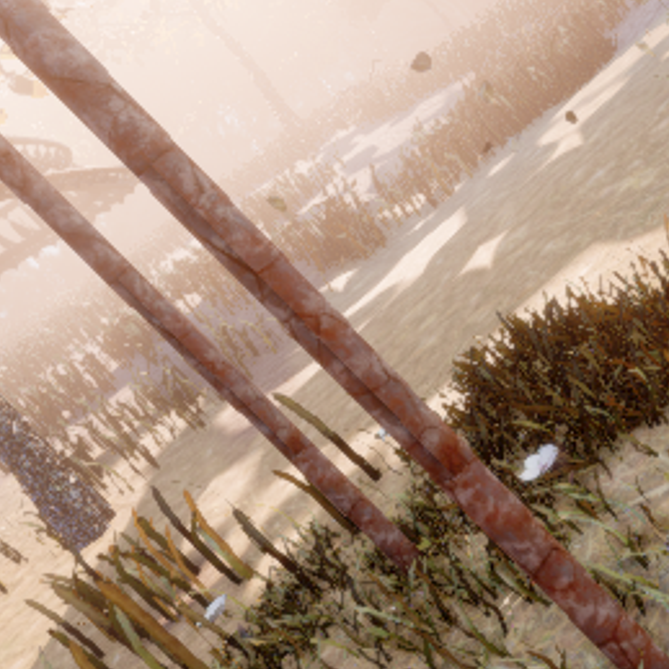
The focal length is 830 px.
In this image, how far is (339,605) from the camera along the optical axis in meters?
5.33

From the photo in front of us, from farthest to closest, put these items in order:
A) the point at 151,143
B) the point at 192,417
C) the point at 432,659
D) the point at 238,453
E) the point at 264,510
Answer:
1. the point at 192,417
2. the point at 238,453
3. the point at 264,510
4. the point at 432,659
5. the point at 151,143

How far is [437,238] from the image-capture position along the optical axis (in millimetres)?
15211

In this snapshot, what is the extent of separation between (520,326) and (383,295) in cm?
862

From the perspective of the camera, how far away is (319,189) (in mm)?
30067

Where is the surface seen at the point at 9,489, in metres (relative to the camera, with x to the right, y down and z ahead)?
(-7.29, 3.52, 20.81)

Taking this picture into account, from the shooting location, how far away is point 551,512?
3834mm

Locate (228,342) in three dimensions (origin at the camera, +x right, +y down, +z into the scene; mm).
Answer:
(-2069, 120, 17885)

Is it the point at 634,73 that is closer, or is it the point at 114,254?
the point at 114,254

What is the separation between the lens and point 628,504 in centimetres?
378

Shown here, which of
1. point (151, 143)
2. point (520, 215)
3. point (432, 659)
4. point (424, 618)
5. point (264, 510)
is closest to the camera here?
point (151, 143)

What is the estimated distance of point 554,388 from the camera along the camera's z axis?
4897 mm

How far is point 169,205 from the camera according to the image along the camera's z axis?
2.55 m

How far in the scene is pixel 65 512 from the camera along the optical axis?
14.3m

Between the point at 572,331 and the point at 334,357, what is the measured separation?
3170 mm

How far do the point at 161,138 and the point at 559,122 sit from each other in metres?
14.1

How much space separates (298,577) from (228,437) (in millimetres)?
8534

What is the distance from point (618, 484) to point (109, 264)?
282cm

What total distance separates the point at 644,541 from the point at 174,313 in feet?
8.63

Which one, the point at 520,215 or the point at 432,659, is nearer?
the point at 432,659

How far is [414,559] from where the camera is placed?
4567 mm

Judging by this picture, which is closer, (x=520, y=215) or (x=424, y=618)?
(x=424, y=618)

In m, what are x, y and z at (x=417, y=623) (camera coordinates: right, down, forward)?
(0.43, 1.41, 4.11)
